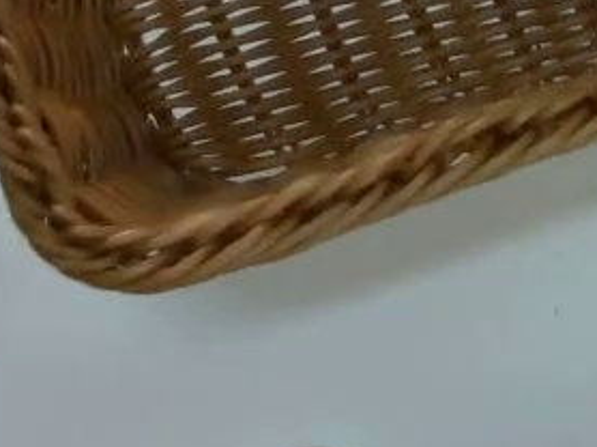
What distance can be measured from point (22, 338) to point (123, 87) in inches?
3.56

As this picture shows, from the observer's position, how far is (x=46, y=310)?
17.82 inches

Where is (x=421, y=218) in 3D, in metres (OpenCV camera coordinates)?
(0.044, -0.002, 0.461)

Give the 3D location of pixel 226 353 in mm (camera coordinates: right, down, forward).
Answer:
(-24, 44, 444)

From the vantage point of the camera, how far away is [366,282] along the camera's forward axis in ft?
1.48

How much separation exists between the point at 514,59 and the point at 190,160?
0.12 m

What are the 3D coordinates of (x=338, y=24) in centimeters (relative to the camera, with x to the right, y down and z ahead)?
(1.4, -7.0, 46.0)

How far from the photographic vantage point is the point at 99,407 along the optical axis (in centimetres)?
43.8

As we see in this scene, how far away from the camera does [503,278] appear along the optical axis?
45.2 cm

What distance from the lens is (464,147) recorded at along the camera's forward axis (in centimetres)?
33.5

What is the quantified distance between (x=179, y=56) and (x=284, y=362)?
11.2cm

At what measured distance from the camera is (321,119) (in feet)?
1.47

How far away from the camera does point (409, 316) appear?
447 mm

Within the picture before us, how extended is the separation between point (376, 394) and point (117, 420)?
85mm

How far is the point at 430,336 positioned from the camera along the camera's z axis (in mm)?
444

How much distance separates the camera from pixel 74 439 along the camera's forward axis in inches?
17.09

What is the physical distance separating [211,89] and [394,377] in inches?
4.60
